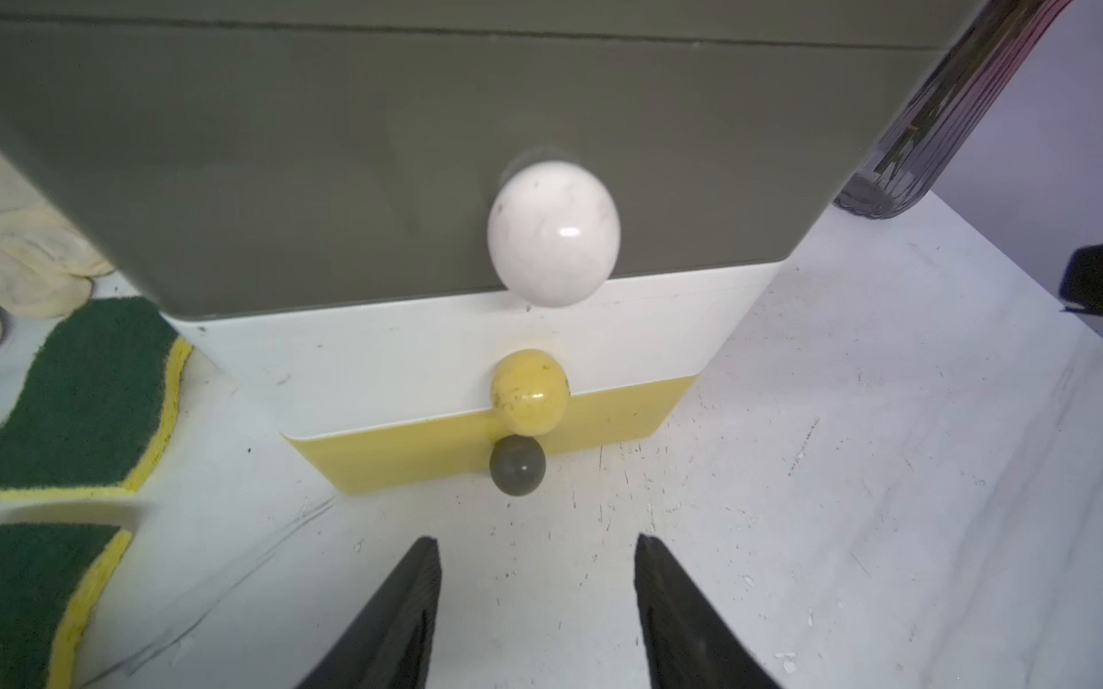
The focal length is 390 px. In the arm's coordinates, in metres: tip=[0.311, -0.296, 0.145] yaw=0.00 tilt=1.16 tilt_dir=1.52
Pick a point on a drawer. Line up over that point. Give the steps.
Drawer: at (277, 168)
Spot straight below the gripper: (515, 617)
Gap right in the picture ~ -0.058 m
Gap up in the picture ~ 0.050 m
Picture right, in the arm's axes = (cos(yaw), sin(yaw)) = (cos(0.00), sin(0.00)) = (1.000, 0.000)
Picture up, in the arm's axes = (-sin(yaw), cos(yaw)) = (0.000, 1.000)
Move = gap right * picture right + gap up * picture up = -0.058 * (1.000, 0.000) + 0.050 * (0.000, 1.000) = (-0.058, 0.050) m
Goal = tip + move = (0.311, -0.296) + (-0.058, 0.050) = (0.253, -0.246) m
Length of the move = sqrt((-0.058)**2 + 0.050**2) = 0.077 m
Already lined up (within 0.02 m)? 0.077 >= 0.02, so no
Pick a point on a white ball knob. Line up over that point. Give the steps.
White ball knob: at (553, 225)
Spot straight below the gripper: (515, 617)
Gap right in the picture ~ -0.004 m
Gap up in the picture ~ 0.042 m
Picture right, in the arm's axes = (cos(yaw), sin(yaw)) = (cos(0.00), sin(0.00)) = (1.000, 0.000)
Picture up, in the arm's axes = (-sin(yaw), cos(yaw)) = (0.000, 1.000)
Move = gap right * picture right + gap up * picture up = -0.004 * (1.000, 0.000) + 0.042 * (0.000, 1.000) = (-0.004, 0.042) m
Goal = tip + move = (0.311, -0.296) + (-0.004, 0.042) = (0.307, -0.254) m
Length of the move = sqrt((-0.004)**2 + 0.042**2) = 0.042 m
Already lined up (within 0.02 m)? 0.042 >= 0.02, so no
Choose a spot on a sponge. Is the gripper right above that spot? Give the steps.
Sponge: at (86, 432)
Spot straight below the gripper: (515, 617)
Gap right in the picture ~ -0.225 m
Gap up in the picture ~ 0.070 m
Picture right, in the arm's axes = (cos(yaw), sin(yaw)) = (cos(0.00), sin(0.00)) = (1.000, 0.000)
Picture up, in the arm's axes = (-sin(yaw), cos(yaw)) = (0.000, 1.000)
Move = gap right * picture right + gap up * picture up = -0.225 * (1.000, 0.000) + 0.070 * (0.000, 1.000) = (-0.225, 0.070) m
Goal = tip + move = (0.311, -0.296) + (-0.225, 0.070) = (0.086, -0.226) m
Length of the move = sqrt((-0.225)**2 + 0.070**2) = 0.236 m
Lined up (within 0.02 m)? 0.236 >= 0.02, so no
